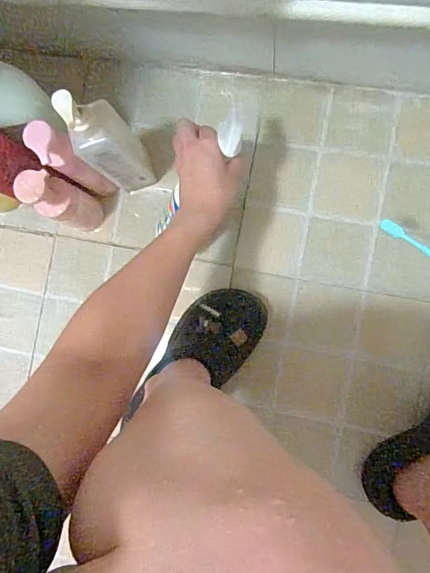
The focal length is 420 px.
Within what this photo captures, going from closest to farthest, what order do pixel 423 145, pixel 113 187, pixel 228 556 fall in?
pixel 228 556 → pixel 423 145 → pixel 113 187

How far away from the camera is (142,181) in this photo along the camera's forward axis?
2.035ft

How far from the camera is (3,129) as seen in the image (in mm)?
505

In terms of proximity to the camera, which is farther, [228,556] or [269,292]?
[269,292]

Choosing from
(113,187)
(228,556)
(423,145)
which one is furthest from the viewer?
(113,187)

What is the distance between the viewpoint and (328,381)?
615 mm

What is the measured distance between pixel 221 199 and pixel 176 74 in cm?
31.1

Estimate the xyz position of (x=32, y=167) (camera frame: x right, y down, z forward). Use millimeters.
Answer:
(-236, -154, 539)

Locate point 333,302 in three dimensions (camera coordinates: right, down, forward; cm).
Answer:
(17.9, 2.4, 62.8)

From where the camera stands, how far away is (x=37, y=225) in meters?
0.694

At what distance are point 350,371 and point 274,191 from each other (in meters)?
0.294

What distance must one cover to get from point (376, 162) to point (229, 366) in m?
0.371

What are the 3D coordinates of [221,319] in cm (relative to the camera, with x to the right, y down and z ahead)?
(0.8, 4.6, 58.0)

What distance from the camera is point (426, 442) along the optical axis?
0.549 metres

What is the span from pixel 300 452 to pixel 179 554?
499 millimetres

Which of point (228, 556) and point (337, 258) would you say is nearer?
point (228, 556)

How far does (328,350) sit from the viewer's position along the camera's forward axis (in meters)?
0.622

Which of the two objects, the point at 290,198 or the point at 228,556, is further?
the point at 290,198

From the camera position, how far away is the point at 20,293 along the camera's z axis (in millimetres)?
700

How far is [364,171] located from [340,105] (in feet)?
0.353

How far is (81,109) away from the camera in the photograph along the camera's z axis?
1.531 ft

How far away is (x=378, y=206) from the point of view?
0.616 m

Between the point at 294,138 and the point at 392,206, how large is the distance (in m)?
0.179
